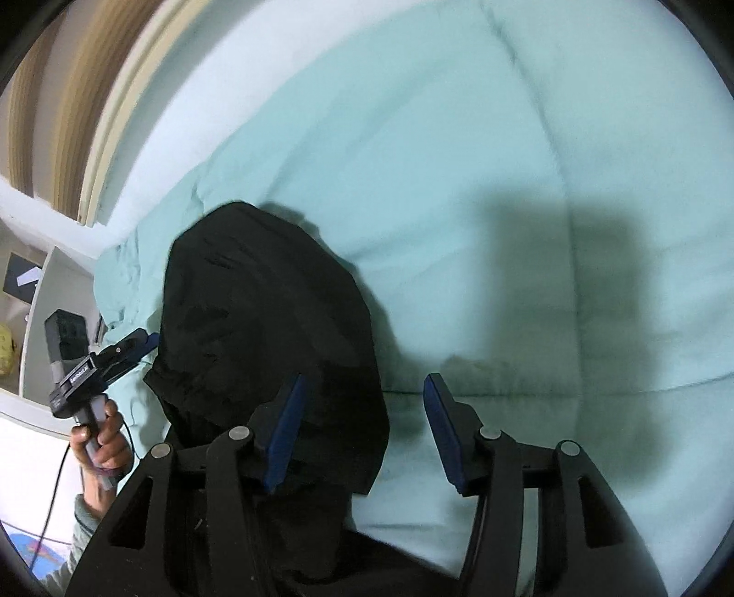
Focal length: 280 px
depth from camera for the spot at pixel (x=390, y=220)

approximately 6 inches

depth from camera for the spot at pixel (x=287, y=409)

approximately 3 inches

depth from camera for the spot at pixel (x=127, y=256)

approximately 19 inches

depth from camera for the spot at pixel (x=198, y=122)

approximately 11 inches

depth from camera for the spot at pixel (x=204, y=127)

approximately 12 inches

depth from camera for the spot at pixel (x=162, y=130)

approximately 11 inches

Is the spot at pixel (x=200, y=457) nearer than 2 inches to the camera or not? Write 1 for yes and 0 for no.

0

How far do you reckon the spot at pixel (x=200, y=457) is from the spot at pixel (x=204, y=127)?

approximately 17 inches

